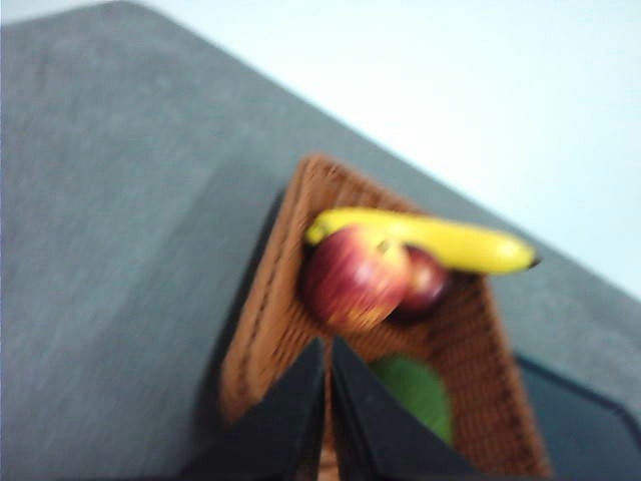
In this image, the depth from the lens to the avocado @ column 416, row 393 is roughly 24.5 centimetres.
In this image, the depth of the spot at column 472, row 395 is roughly 31.6 centimetres.
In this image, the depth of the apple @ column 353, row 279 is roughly 29.1 centimetres.
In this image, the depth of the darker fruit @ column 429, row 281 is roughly 34.7 centimetres.
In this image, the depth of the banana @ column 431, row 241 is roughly 38.6 centimetres.
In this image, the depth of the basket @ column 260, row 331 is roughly 21.5 centimetres.
